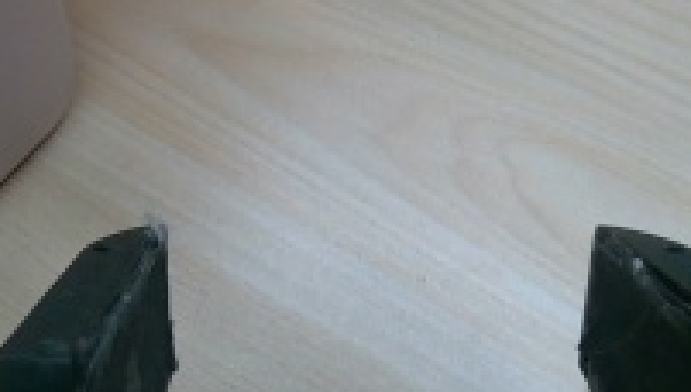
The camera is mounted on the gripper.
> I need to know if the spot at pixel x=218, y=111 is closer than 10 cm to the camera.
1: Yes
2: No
2
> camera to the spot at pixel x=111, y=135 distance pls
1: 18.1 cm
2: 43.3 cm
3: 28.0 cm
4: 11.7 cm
1
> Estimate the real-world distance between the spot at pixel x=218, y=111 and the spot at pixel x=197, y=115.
0.5 cm.
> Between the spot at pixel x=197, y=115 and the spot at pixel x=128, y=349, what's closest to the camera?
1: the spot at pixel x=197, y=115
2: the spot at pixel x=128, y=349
2
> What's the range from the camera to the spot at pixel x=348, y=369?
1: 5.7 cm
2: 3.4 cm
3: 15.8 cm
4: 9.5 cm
3
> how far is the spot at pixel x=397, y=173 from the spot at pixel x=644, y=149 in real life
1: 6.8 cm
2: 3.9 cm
1
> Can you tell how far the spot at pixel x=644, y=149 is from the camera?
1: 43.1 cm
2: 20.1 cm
2
